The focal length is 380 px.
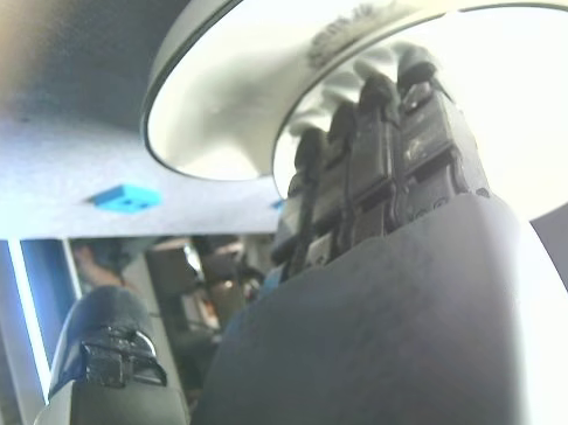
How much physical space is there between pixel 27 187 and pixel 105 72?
0.107m

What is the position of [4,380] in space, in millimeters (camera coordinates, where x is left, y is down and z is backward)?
(303, 182, -430)

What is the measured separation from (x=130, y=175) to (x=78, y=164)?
1.58 inches

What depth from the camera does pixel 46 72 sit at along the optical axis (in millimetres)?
128

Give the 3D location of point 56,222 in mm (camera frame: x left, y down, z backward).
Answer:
(158, 7, -277)

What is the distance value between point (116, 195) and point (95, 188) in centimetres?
1.4

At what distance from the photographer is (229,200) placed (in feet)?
1.269

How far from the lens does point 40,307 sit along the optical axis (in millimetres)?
494

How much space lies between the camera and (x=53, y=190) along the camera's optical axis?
22.3 cm

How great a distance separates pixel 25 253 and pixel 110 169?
0.370m

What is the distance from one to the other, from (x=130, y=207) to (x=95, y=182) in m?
0.045

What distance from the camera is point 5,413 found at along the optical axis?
1.379ft

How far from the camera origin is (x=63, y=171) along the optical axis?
0.202 m

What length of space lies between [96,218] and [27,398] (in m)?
0.286

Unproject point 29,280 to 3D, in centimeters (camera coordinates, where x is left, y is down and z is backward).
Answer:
(31.5, 8.5, -49.4)

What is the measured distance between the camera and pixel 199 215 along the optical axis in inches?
16.18

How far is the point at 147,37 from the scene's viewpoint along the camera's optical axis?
0.127 meters

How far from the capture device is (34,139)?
16.5 cm
